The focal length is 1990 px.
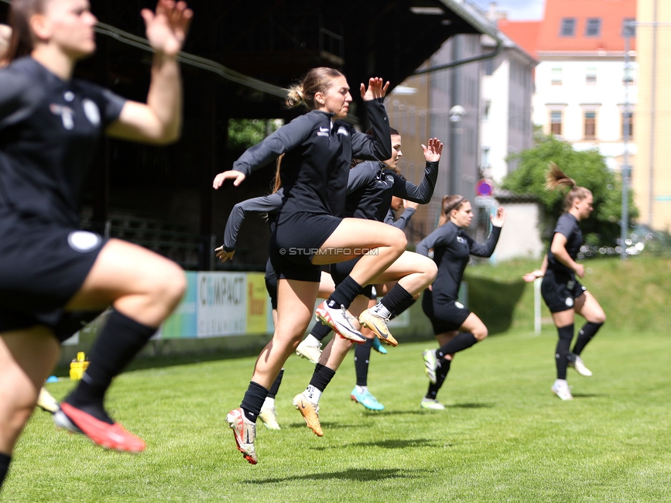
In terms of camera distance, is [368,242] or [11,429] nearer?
[11,429]

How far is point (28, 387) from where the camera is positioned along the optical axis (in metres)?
6.97

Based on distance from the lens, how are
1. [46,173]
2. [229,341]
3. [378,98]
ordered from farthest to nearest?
[229,341] > [378,98] > [46,173]

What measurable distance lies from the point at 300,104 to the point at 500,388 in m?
13.4

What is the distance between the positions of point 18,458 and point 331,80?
3.37 meters

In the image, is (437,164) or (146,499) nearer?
(146,499)

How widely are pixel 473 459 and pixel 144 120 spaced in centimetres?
691

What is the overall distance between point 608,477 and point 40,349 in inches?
229

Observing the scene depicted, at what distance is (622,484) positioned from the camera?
37.9 feet

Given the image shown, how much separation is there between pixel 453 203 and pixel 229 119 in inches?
1536

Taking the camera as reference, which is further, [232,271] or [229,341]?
[232,271]

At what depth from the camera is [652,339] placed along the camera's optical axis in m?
55.0

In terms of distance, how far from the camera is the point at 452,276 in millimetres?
20160

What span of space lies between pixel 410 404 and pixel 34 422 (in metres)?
5.44

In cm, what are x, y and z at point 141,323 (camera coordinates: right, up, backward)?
(-66, -25, -675)

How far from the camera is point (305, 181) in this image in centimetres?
1130

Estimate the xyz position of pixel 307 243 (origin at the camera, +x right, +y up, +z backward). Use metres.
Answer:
(-0.15, 0.04, -10.99)

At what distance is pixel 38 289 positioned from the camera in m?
6.45

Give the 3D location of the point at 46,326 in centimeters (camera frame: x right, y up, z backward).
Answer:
(-101, -26, -695)

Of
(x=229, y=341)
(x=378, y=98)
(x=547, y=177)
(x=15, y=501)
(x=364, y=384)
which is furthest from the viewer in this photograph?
(x=229, y=341)

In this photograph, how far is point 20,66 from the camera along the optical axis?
21.6 feet

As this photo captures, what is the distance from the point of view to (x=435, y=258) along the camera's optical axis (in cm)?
2032

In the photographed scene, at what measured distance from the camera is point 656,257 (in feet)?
220
